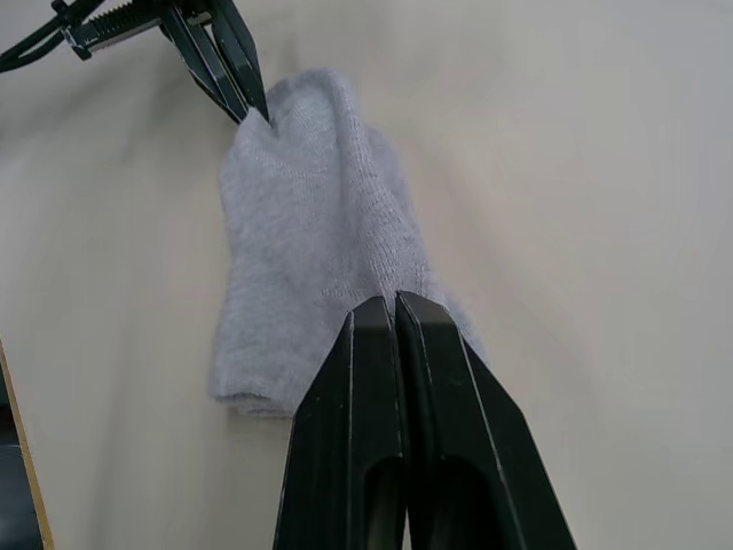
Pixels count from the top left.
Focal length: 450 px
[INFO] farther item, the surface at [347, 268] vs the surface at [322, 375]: the surface at [347, 268]
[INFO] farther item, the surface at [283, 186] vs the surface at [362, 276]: the surface at [283, 186]
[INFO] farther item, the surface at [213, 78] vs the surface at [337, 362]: the surface at [213, 78]
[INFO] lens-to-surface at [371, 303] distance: 9.1cm
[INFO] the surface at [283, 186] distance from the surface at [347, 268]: 6.7cm
